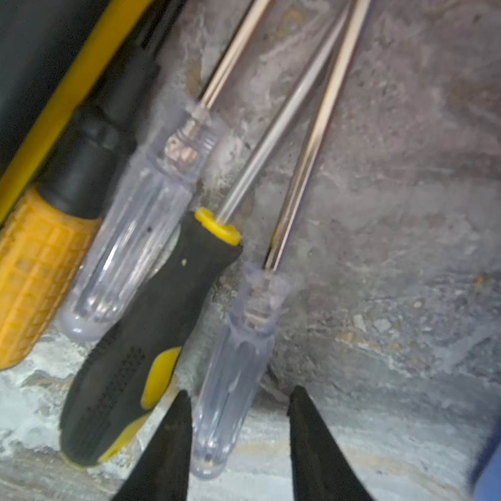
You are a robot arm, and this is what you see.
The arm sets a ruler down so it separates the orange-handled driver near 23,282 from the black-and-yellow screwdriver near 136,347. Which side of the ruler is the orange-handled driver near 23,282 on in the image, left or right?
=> left
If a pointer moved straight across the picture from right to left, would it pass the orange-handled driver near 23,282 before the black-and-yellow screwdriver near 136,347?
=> no
